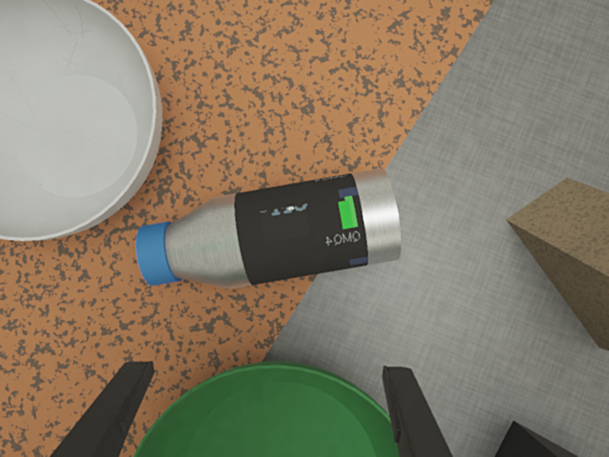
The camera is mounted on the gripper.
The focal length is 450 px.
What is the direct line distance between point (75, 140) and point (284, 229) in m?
0.13 meters

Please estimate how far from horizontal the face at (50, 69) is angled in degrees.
38 deg

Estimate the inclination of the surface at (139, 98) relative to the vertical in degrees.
48 deg

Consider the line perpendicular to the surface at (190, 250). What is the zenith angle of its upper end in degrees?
23 deg

